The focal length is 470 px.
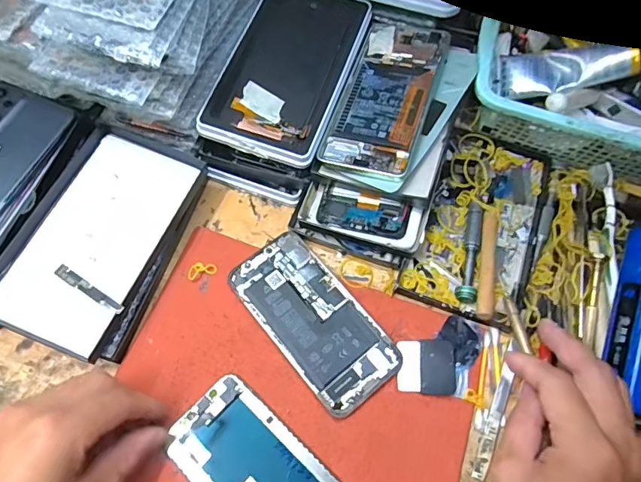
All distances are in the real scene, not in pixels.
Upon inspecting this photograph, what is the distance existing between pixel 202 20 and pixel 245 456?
308 mm

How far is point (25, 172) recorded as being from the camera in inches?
13.76

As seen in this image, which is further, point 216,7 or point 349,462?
point 216,7

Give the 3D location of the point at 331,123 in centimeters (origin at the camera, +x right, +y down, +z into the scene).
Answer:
(0.9, -9.6, 38.0)

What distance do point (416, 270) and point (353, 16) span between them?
0.231m

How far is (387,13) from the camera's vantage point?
1.433ft

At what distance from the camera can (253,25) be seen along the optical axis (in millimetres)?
408

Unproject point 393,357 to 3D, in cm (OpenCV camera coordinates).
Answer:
(5.4, 8.6, 34.4)

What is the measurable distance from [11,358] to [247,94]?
0.270 m

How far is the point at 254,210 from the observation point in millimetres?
403

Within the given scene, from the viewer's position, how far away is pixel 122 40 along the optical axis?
0.304 m

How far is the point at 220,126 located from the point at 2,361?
0.240m

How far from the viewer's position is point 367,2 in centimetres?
41.6

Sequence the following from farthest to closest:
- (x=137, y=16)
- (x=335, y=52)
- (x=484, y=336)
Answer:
(x=335, y=52) → (x=484, y=336) → (x=137, y=16)

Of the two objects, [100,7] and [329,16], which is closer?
[100,7]

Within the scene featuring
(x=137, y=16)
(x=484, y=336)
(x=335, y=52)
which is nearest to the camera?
(x=137, y=16)

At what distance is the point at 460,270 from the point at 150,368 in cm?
24.8

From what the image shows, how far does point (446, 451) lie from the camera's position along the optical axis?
321 mm

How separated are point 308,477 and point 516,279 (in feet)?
0.716

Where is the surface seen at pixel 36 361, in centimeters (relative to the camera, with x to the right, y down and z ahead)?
(-21.0, 8.9, 34.4)

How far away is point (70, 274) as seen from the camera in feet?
1.111

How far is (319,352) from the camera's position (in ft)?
1.125

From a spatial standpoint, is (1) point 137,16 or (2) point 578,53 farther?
(2) point 578,53
